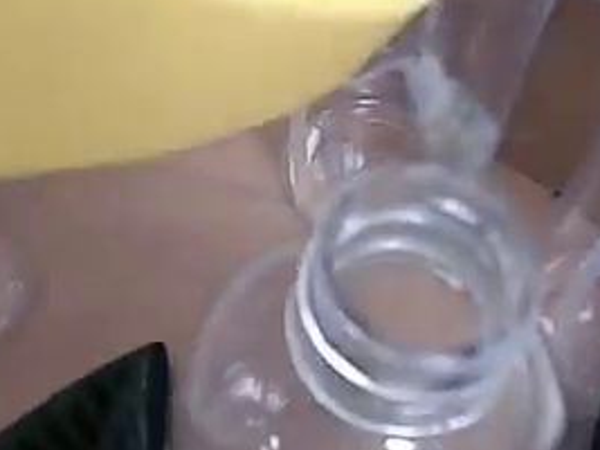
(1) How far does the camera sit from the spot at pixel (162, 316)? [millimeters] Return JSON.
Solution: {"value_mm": 205}
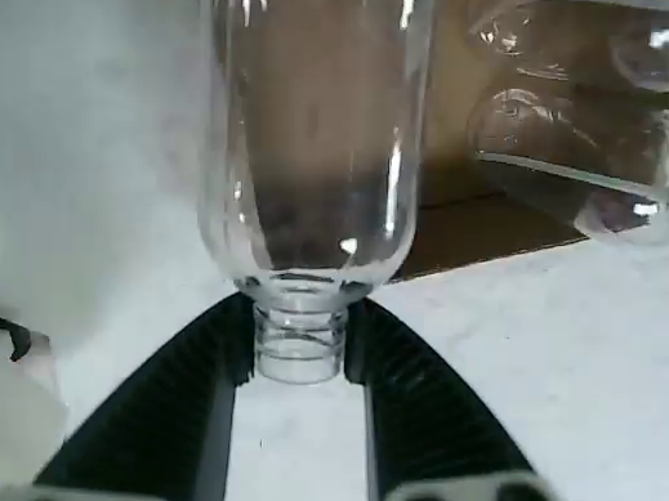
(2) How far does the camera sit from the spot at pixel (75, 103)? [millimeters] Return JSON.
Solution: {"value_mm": 208}
